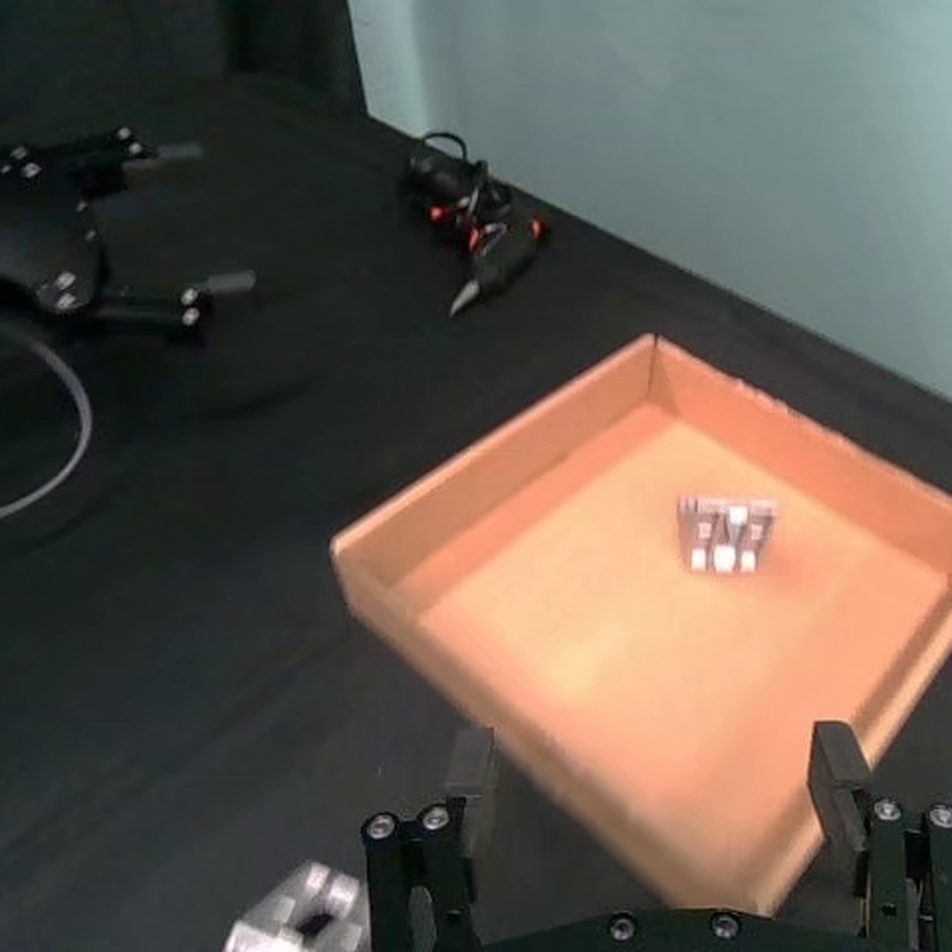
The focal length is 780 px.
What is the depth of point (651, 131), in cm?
83.7
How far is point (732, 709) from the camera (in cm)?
30.6
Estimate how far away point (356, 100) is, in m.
0.949
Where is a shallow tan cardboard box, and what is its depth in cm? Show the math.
Position in the image: (657, 693)
Edge pixels: (457, 458), (883, 746)
Span in the image = √((883 − 457)² + (746 − 458)²) = 514 px
Physical span ≈ 20.0 cm
Distance from the camera = focal length × physical span ÷ span in the image = 780 × 20.0 ÷ 514 = 30.4 cm
